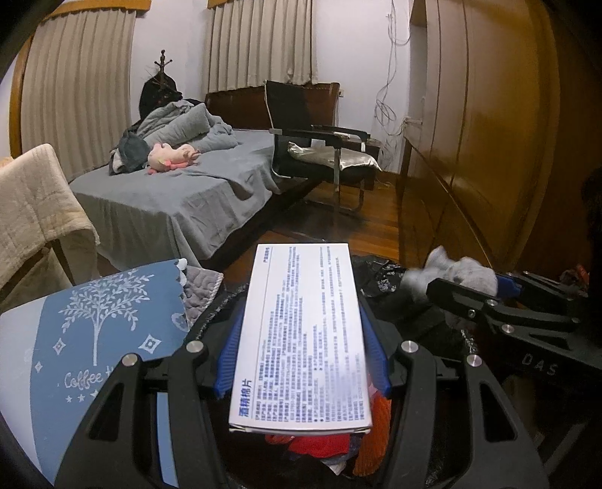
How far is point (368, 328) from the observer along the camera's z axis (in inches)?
3.63

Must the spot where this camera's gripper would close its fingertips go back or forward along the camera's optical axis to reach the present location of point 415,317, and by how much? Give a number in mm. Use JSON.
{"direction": "forward", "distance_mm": 146}

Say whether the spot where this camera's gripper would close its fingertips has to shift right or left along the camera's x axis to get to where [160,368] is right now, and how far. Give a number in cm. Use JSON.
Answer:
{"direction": "left", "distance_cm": 5.3}

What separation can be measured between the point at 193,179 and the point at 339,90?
1977 mm

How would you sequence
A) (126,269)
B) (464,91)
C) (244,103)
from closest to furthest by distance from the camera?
(464,91) → (126,269) → (244,103)

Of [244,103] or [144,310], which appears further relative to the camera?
[244,103]

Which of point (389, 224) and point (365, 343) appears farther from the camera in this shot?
point (389, 224)

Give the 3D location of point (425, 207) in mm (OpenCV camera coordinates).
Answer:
(487, -160, 823)

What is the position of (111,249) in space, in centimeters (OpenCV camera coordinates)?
(-112.9, 1.4, 102.4)

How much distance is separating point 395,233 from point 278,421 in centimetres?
157.2

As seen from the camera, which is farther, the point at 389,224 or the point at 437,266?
the point at 389,224

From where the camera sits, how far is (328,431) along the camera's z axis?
0.064 meters

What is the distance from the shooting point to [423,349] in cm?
7.2

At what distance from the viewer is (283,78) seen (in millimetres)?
2065

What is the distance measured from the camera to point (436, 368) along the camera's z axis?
0.204 ft

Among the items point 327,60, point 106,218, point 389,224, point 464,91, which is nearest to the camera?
point 464,91

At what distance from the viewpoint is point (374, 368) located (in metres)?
0.077

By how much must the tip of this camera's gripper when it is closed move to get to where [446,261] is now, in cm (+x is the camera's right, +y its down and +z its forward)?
(10.2, -2.4, 1.2)

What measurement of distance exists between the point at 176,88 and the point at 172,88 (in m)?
0.176

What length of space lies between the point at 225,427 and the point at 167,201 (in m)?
0.760

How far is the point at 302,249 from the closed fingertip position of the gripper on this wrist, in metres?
0.033

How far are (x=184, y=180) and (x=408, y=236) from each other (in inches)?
43.53

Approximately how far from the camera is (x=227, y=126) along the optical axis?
161.7cm

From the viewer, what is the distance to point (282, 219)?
1.549m

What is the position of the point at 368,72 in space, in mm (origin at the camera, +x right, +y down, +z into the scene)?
(676, -1810, 1832)

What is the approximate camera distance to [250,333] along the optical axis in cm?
9.5

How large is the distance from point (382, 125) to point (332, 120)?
53.6 cm
